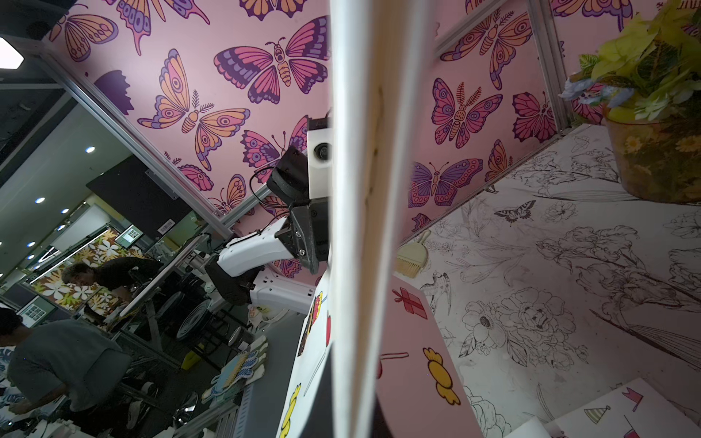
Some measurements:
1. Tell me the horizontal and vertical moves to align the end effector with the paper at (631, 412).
Right 354 mm, down 252 mm
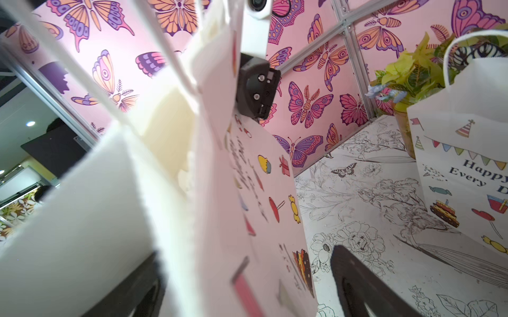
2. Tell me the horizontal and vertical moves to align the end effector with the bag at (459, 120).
Right 289 mm, up 18 mm
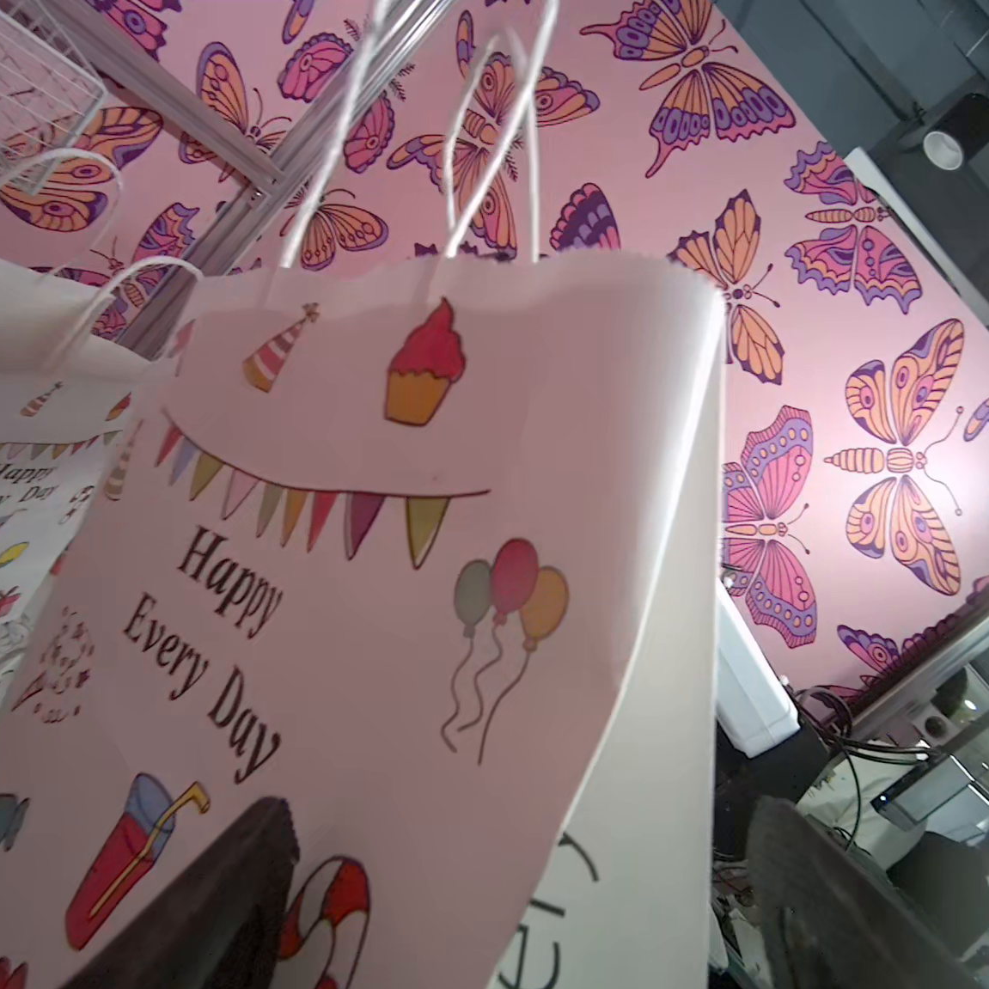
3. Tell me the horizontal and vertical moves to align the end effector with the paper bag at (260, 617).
Left 57 mm, up 13 mm
